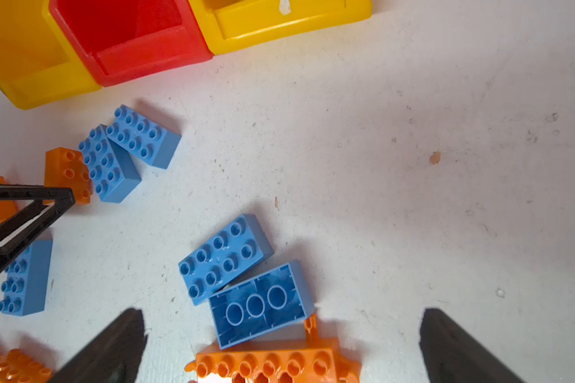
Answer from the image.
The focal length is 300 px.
how far the pronged orange lego at (66, 172) from gripper fingers

27.5 cm

Is the red bin at (119, 4) leftward or rightward of the gripper?

left

After a 16 cm push forward along its pointing axis, is the end effector still shy of the end yellow bin at (18, 47)? (Y/N)

Y

How far left or right of the fingertips is the end yellow bin at (18, 47)?

28.6 cm to the left

Could you estimate how far the red bin at (119, 4) is from the camera?

29.6 cm

In the wrist camera, up or down from the end effector centerline, how far is the red bin at (119, 4)?

8.2 cm up

